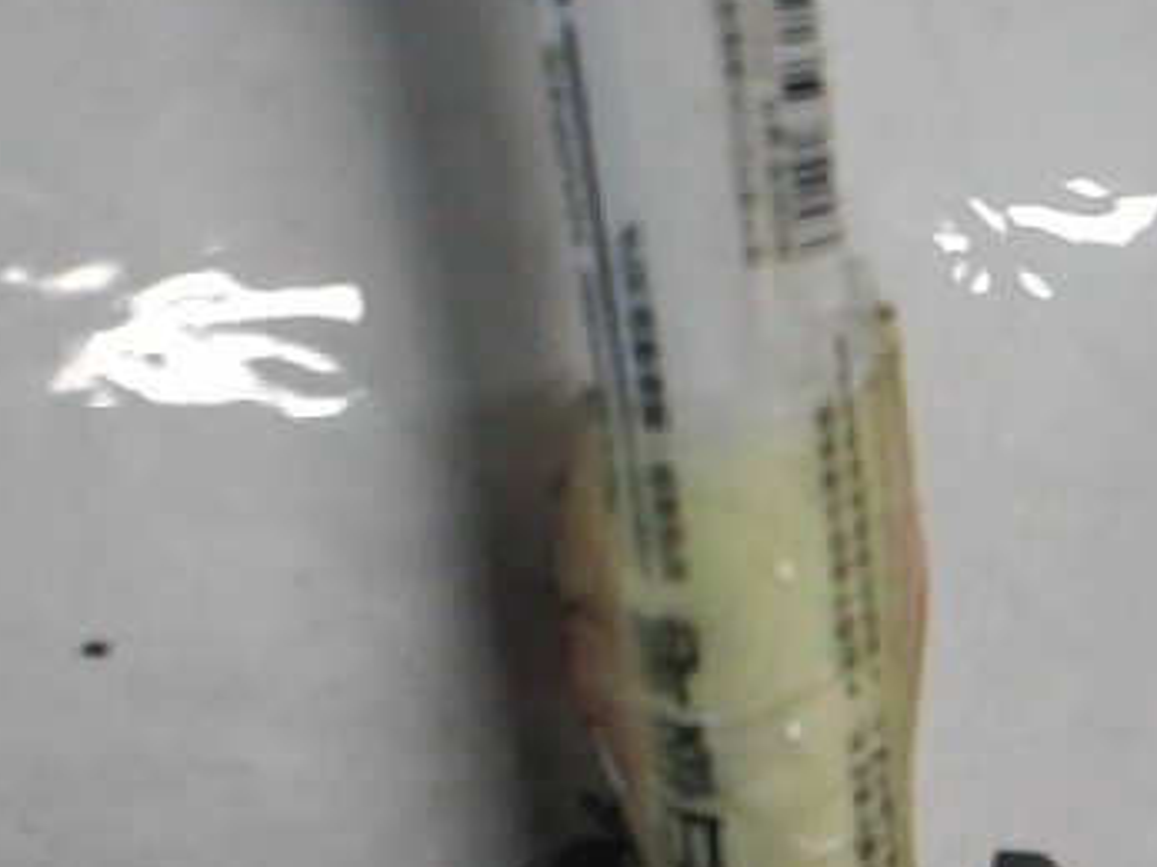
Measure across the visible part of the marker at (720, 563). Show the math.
Actual span ≈ 2.4 cm
Edges: (561, 574), (917, 550)
Span in the image = sqrt((917 - 561)^2 + (574 - 550)^2) = 357 px
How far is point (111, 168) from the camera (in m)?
0.10
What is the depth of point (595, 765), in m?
0.12
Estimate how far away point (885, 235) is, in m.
0.13
